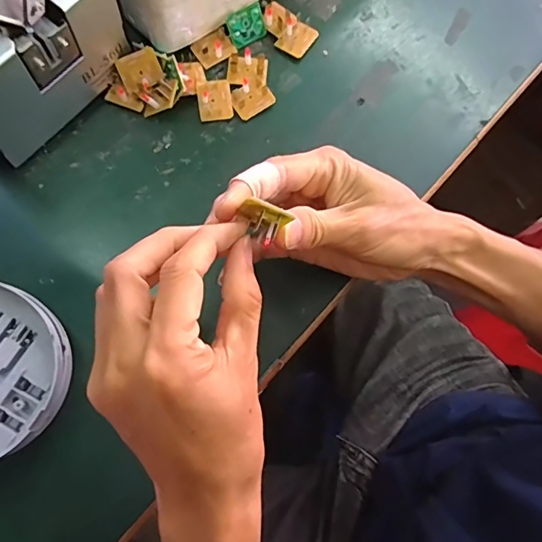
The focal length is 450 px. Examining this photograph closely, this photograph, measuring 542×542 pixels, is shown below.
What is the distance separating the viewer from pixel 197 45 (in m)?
0.35

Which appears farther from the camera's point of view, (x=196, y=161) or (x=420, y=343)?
(x=420, y=343)

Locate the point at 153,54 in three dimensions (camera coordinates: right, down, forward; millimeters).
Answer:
(-86, -158, 336)

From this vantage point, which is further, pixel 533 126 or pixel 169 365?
pixel 533 126

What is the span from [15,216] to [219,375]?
22.1cm

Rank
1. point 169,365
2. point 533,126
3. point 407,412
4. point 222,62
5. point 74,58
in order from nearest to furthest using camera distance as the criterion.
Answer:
point 169,365 < point 74,58 < point 222,62 < point 407,412 < point 533,126

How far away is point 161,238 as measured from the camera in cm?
20.5

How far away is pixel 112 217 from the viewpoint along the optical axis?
1.040 feet

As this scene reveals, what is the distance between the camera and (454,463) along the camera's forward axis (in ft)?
1.29

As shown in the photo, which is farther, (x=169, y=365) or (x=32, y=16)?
(x=32, y=16)

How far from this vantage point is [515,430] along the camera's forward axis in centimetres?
43.0

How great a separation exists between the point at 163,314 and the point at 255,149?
197 millimetres

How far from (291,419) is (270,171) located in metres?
0.85

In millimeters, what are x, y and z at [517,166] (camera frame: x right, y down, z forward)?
(407, -173, 773)

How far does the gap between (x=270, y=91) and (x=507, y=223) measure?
0.67m

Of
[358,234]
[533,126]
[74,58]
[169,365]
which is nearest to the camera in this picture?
[169,365]

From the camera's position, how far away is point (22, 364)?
25.4 cm

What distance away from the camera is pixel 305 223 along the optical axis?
23.9 cm

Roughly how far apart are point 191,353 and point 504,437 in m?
0.37

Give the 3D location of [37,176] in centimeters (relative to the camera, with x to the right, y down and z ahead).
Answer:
(-16.7, -6.8, 32.2)

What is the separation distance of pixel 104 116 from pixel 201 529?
287 millimetres

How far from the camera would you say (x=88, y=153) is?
1.080 feet

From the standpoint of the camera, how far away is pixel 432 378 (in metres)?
0.50
